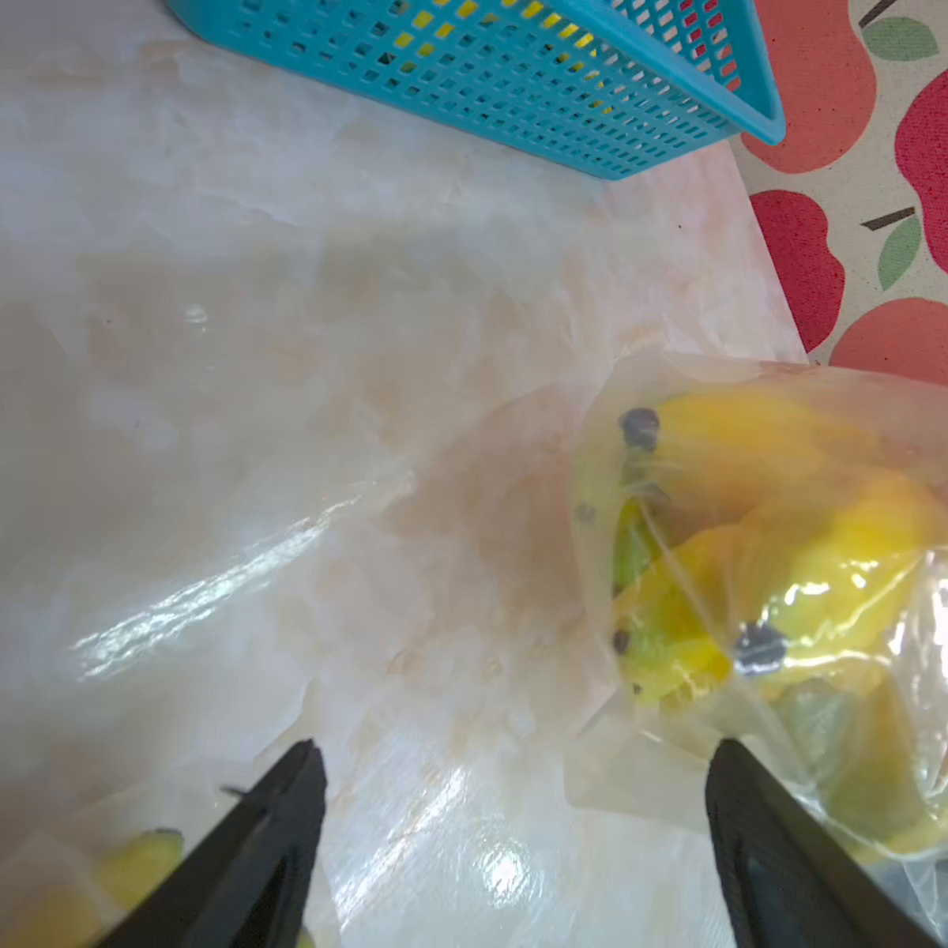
Input: how much to move the arm left or right and up or down so it lines up with the blue basket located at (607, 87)
[cm] Just the number. Use signs: + is right and up.
Output: +4.3, +12.6
Input: Compute the distance along the gripper's forward axis from the finger tips to the blue basket. [cm] Just the number.
Output: 25.1
